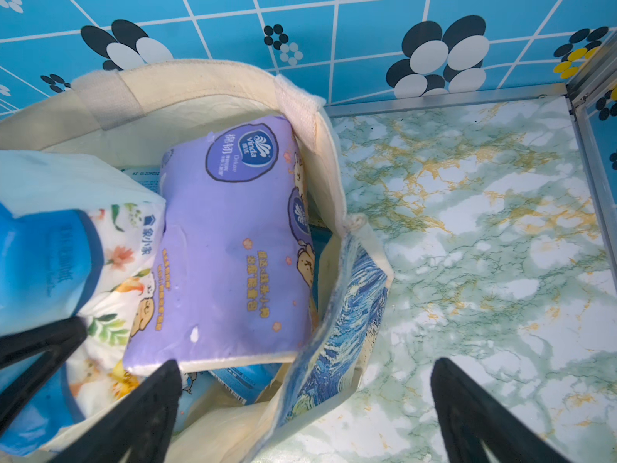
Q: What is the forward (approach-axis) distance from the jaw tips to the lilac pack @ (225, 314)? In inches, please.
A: It's 1.1 in.
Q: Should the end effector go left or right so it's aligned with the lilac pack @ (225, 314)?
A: It's left for the lilac pack @ (225, 314).
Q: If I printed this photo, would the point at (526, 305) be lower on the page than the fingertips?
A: No.
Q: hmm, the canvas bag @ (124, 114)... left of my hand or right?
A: I'm going with left.
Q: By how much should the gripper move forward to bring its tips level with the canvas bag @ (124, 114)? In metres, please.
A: 0.157 m forward.
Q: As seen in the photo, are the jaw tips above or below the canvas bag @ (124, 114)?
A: The jaw tips appear below the canvas bag @ (124, 114) in the photo.
